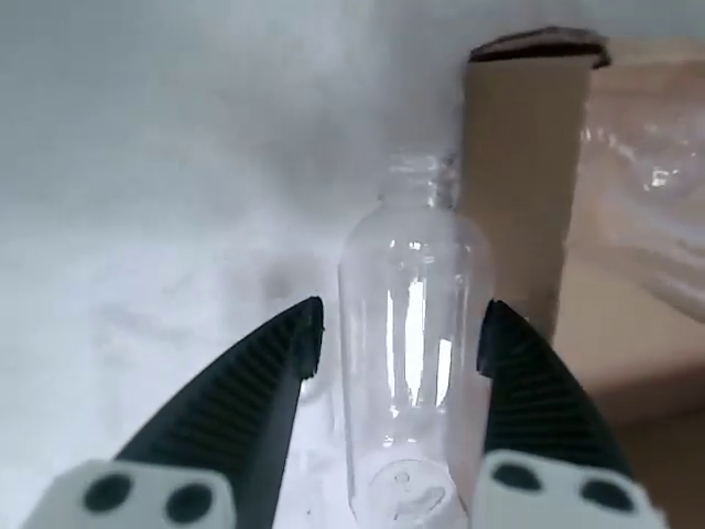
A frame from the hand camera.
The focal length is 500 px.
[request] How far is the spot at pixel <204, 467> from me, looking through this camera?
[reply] 8.3 cm
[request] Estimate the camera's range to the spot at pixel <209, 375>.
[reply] 10.4 cm
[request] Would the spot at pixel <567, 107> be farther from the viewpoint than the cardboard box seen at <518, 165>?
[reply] nope
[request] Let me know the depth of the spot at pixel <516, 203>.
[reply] 14.2 cm
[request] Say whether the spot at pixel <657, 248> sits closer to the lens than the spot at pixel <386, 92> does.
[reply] nope
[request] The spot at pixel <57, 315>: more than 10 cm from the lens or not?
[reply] yep
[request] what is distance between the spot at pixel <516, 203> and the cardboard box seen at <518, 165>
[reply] 1.0 cm
